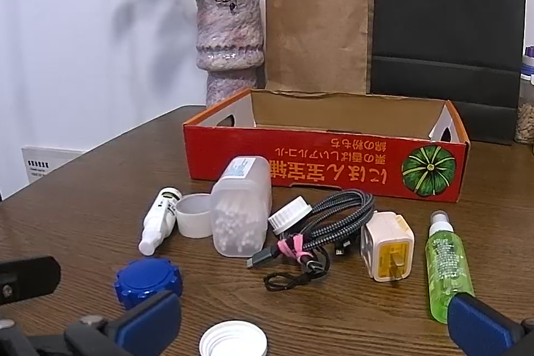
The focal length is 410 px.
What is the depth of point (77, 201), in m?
0.45
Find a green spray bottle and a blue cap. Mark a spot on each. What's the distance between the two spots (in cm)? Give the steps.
Green spray bottle: at (445, 252), depth ≈ 30.0 cm
Blue cap: at (144, 276), depth ≈ 29.2 cm
Difference in the image plane ≈ 23.0 cm
Depth difference = 30.0 - 29.2 = 0.8 cm
Straight-line distance = sqrt(difference in the image plane^2 + depth difference^2) = sqrt(23.0^2 + 0.8^2) = 23.0 cm
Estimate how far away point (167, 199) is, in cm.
38.0
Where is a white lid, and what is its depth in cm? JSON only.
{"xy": [233, 349], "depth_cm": 23.6}
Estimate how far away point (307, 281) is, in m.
0.31
